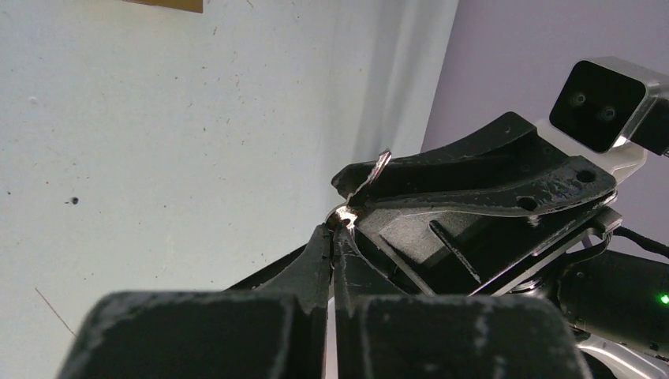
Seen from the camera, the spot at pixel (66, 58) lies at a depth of 6 inches.
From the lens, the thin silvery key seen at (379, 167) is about 6 inches away.
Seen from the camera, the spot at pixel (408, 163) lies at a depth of 6 inches.
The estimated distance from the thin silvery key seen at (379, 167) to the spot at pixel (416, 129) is 22 inches.
